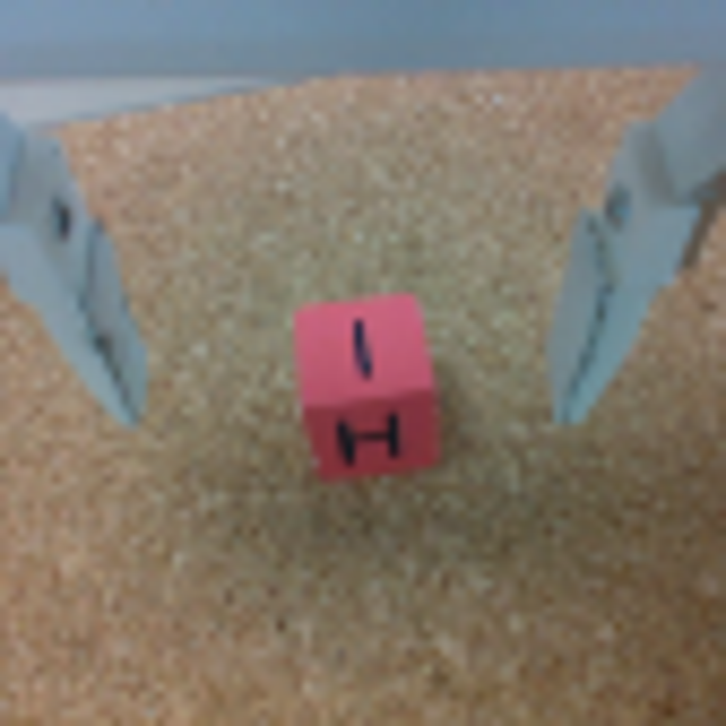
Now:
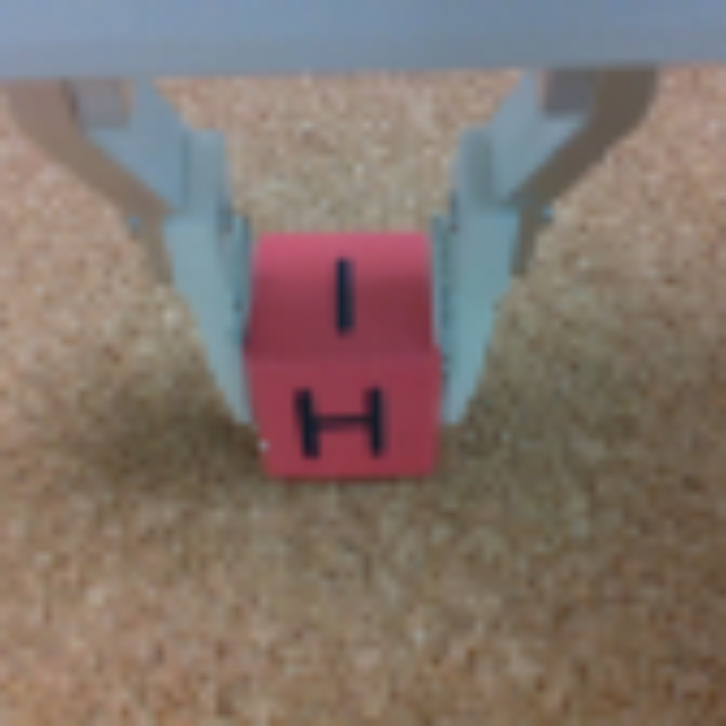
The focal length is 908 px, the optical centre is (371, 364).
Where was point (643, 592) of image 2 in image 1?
[557, 526]
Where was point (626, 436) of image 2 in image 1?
[542, 418]
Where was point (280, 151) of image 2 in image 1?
[266, 207]
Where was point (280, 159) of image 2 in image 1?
[267, 214]
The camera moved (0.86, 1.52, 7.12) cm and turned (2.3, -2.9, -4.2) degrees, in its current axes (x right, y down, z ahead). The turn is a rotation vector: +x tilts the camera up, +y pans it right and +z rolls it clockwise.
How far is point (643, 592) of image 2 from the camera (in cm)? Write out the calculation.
In image 1: (557, 526)
Lens distortion: small
With the camera's turn undone = (557, 526) rotated by (-2.3, 2.9, 4.2) degrees = (593, 581)
Parallax in x = 593 - 643 = -50 px
Pixels from centre = 593 - 371 = 222 px
Depth = (focal length × move right - pixels from centre × move ahead) / parallax = (908 × 0.86 - 222 × 7.12) / (-50) = (780.88 - 1580.64) / (-50) = -799.76 / (-50) = 16.0 cm
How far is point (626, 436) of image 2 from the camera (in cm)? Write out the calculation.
In image 1: (542, 418)
Lens distortion: small
With the camera's turn undone = (542, 418) rotated by (-2.3, 2.9, 4.2) degrees = (585, 470)
Parallax in x = 585 - 626 = -41 px
Pixels from centre = 585 - 371 = 214 px
Depth = (focal length × move right - pixels from centre × move ahead) / parallax = (908 × 0.86 - 214 × 7.12) / (-41) = (780.88 - 1523.68) / (-41) = -742.8 / (-41) = 18.1 cm
